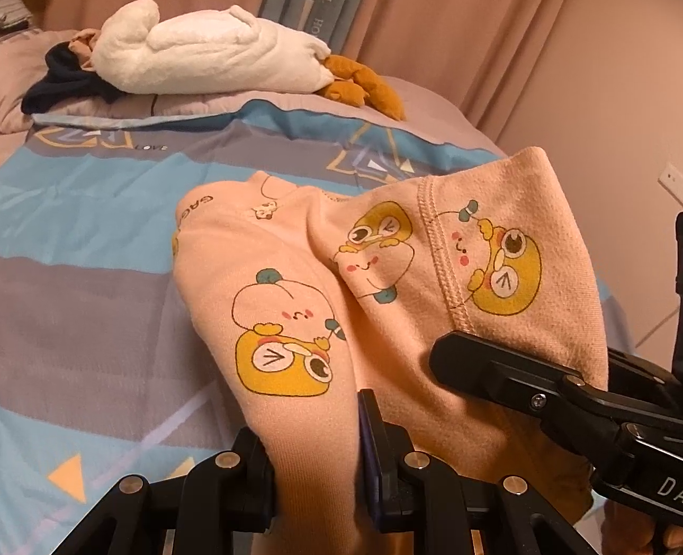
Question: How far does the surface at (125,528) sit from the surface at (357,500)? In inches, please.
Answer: Around 2 in, point to point.

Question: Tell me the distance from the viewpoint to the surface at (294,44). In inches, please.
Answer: 22 in, roughly.

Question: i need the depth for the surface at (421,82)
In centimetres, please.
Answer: Somewhere near 120 cm.

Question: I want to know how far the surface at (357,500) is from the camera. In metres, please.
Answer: Roughly 0.07 m.

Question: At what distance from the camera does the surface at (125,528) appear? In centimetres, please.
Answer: Around 4 cm.

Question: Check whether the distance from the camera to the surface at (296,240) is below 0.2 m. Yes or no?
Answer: Yes.

